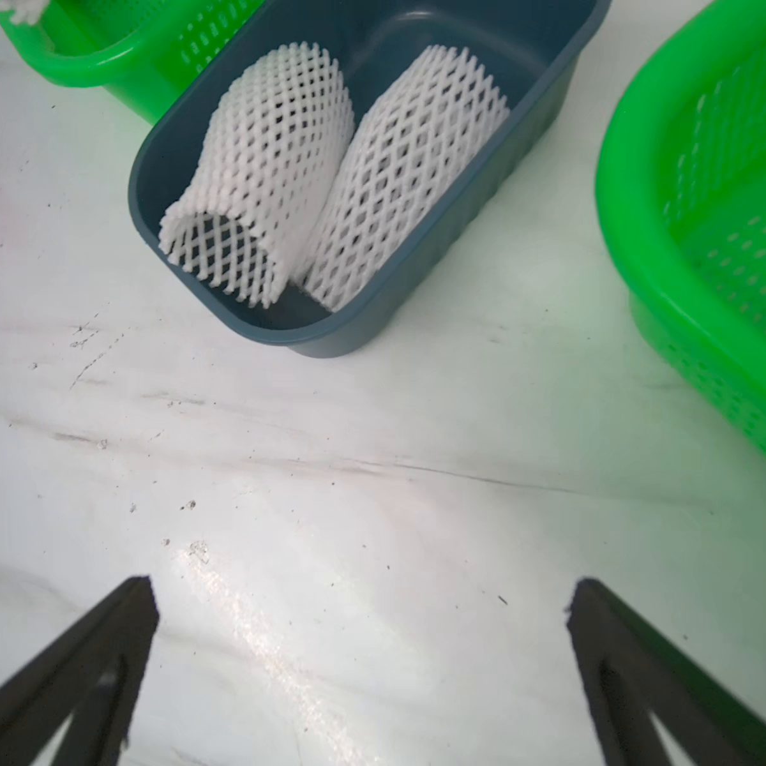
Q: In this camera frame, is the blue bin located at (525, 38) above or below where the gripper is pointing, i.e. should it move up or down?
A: up
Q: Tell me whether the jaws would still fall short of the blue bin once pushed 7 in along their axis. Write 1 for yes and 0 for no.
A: 1
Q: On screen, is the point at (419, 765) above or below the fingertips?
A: below
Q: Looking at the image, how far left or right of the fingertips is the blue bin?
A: right 3.8 in
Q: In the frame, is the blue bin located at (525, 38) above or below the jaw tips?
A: above
